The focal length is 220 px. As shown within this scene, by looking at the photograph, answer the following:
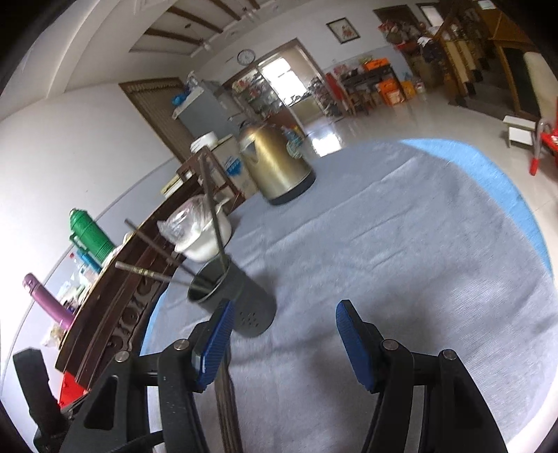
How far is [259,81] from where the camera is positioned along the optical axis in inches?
140.70

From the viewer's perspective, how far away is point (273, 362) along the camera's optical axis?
0.236 meters

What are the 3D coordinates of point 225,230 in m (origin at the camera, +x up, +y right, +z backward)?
(0.044, -0.158, -0.585)

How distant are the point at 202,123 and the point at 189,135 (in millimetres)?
278

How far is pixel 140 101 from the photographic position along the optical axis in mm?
1929

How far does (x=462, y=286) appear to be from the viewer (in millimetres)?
159

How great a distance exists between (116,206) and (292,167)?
1.775 meters

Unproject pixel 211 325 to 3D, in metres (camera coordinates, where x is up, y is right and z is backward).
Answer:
(-0.035, -0.032, -0.087)

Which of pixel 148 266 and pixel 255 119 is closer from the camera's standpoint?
pixel 148 266

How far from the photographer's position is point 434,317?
16.2 centimetres

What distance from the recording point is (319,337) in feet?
0.750

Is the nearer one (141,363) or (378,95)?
(141,363)

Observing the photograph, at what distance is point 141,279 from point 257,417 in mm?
593

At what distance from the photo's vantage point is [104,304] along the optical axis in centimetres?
44.1

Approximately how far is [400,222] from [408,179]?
115 millimetres

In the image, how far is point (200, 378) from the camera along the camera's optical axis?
0.063m

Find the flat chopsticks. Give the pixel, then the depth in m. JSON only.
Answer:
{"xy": [227, 401], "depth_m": 0.220}

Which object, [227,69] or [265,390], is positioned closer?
[265,390]
